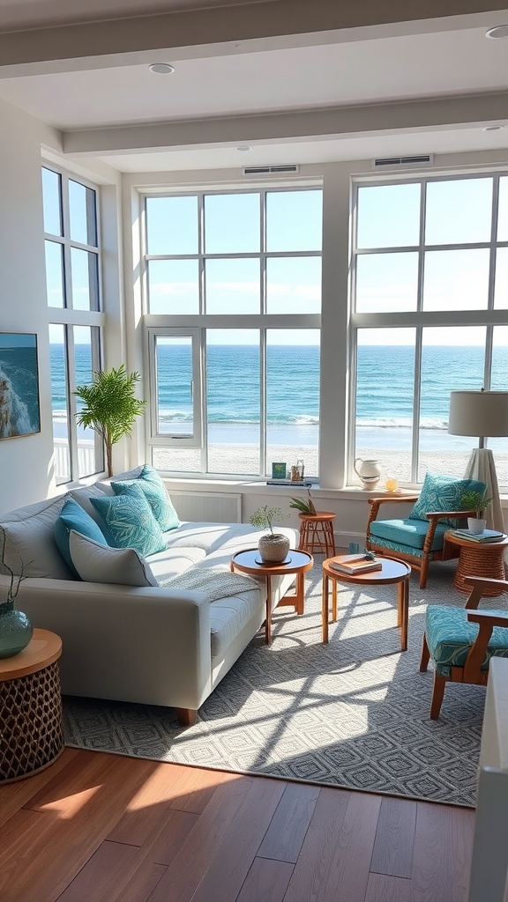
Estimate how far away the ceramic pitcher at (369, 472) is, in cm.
668.8
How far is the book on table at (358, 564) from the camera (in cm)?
441.8
